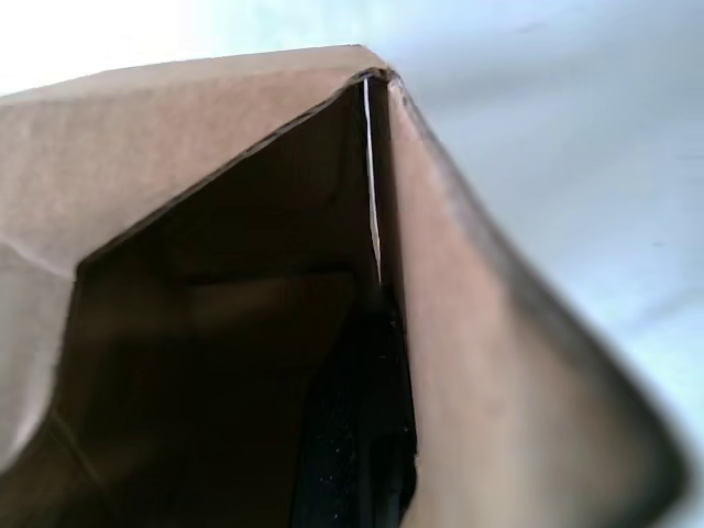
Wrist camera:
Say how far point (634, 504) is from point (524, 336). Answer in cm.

Roughly 3.1 centimetres.

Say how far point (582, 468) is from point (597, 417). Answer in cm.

Roughly 1.0 centimetres.

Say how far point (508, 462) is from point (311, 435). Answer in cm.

Roughly 3.3 centimetres.

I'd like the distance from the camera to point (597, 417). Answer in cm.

The camera is 7.4 centimetres from point (597, 417).

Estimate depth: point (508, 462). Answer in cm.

About 7.1 centimetres from the camera.

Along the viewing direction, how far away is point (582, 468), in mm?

69 millimetres from the camera.

